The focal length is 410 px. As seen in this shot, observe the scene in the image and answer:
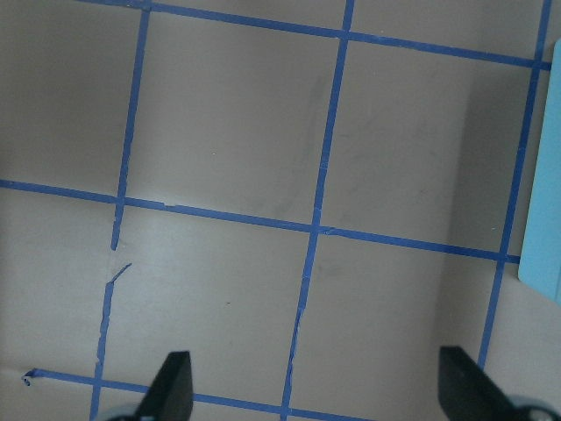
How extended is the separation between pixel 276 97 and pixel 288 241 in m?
0.18

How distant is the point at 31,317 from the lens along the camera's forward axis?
0.52m

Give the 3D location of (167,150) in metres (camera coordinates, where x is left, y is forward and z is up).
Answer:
(0.147, 0.506, 0.072)

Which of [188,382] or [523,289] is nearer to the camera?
[188,382]

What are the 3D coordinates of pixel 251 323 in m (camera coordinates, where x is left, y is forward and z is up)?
(0.045, 0.521, -0.148)

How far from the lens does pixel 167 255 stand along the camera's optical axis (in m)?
0.52

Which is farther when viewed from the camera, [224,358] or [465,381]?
[224,358]

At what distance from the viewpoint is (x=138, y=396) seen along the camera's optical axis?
0.53 meters

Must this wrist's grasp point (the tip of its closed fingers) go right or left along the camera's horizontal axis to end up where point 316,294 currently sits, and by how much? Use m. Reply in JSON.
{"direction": "right", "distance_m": 0.029}

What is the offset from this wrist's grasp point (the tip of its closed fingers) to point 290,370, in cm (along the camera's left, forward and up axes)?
(0.5, 36.5, -15.1)

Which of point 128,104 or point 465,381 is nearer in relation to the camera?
point 465,381

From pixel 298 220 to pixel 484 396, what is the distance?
15.82 inches

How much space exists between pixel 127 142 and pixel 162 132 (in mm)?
46

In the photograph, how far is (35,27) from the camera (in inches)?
19.51

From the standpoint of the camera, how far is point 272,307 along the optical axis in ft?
1.70

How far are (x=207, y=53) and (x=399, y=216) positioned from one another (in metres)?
0.31

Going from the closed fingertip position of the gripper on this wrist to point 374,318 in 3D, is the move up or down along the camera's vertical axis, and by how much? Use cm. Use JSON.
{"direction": "down", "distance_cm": 8.2}

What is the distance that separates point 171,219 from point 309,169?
186 mm

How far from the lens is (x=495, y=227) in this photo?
509mm

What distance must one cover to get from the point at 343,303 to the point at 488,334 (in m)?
0.19

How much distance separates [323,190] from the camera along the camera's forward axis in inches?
20.00

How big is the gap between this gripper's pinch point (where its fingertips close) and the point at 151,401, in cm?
6.8

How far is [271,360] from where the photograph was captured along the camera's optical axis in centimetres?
52.4

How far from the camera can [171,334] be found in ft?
1.72

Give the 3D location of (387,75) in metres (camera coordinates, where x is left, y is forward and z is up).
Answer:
(-0.124, 0.497, 0.162)
